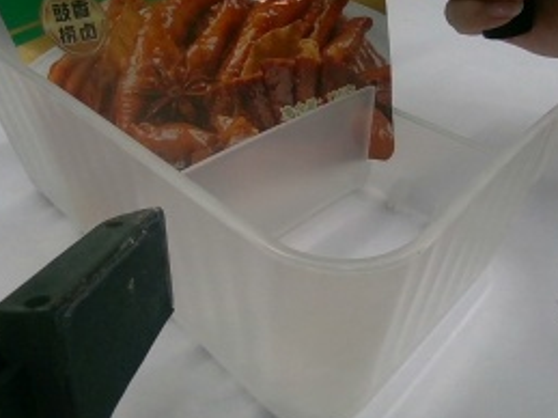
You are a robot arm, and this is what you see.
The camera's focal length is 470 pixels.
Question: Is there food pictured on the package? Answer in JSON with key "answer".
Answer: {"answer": "yes"}

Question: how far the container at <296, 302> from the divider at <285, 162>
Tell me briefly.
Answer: About 4.1 in.

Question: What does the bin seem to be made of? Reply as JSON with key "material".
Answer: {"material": "plastic"}

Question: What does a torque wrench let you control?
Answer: How tightly a fastener is turned

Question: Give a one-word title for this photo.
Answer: Packaging

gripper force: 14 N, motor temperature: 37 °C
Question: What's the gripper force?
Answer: 14 N

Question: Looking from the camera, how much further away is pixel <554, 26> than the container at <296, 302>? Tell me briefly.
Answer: That's about 3.6 in.

